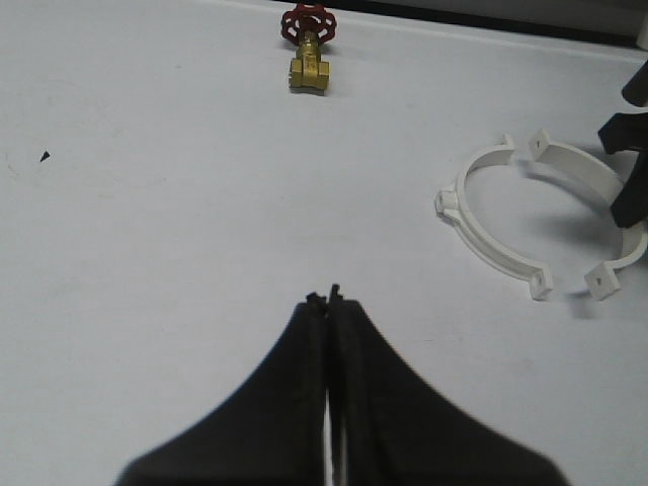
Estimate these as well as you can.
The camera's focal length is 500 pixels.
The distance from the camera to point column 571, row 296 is 15.0 in.
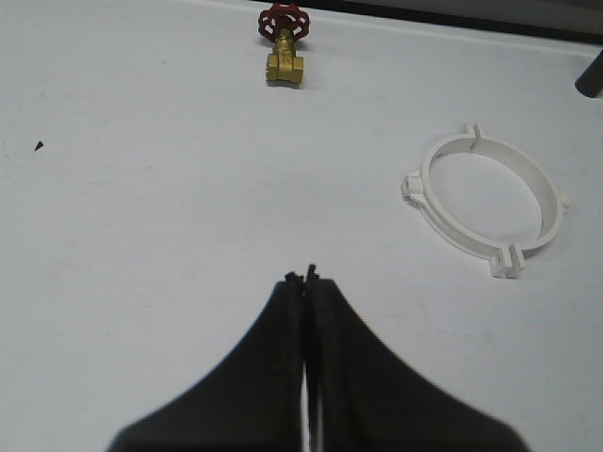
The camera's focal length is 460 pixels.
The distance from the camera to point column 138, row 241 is 13.4 in.
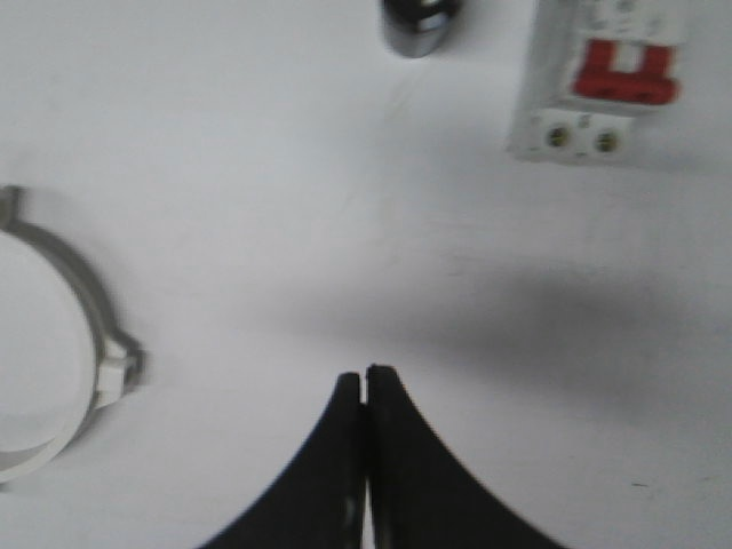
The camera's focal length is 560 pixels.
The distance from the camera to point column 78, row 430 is 10.5 in.
